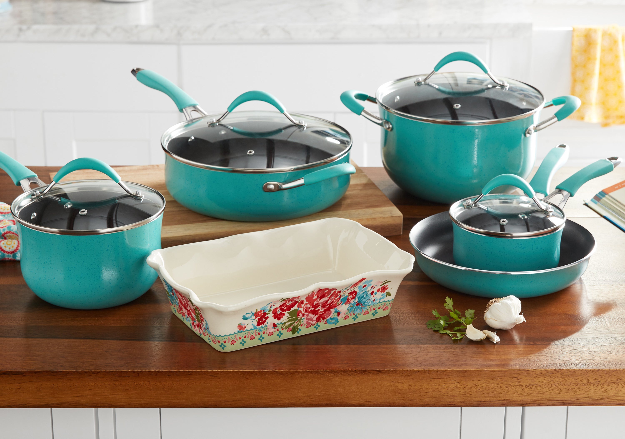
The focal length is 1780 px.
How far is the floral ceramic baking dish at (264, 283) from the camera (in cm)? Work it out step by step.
Opposite edges: (168, 302), (414, 256)
Real span ~ 32.4 cm
Span in the image = sqrt((414 - 168)**2 + (302 - 256)**2) = 250 px
Depth = focal length * real span / span in the image = 1780 * 32.4 / 250 = 230.7 cm
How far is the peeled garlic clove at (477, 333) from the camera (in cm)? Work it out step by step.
Opposite edges: (467, 325), (484, 339)
Real span ~ 2.7 cm
Span in the image = sqrt((484 - 467)**2 + (339 - 325)**2) = 22 px
Depth = focal length * real span / span in the image = 1780 * 2.7 / 22 = 218.5 cm
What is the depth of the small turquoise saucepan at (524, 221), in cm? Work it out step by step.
Opposite edges: (456, 263), (619, 160)
Real span ~ 25.0 cm
Span in the image = sqrt((619 - 456)**2 + (263 - 160)**2) = 193 px
Depth = focal length * real span / span in the image = 1780 * 25.0 / 193 = 230.6 cm
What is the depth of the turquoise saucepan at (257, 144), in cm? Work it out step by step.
Opposite edges: (132, 70), (346, 190)
Real span ~ 34.0 cm
Span in the image = sqrt((346 - 132)**2 + (190 - 70)**2) = 245 px
Depth = focal length * real span / span in the image = 1780 * 34.0 / 245 = 247.0 cm
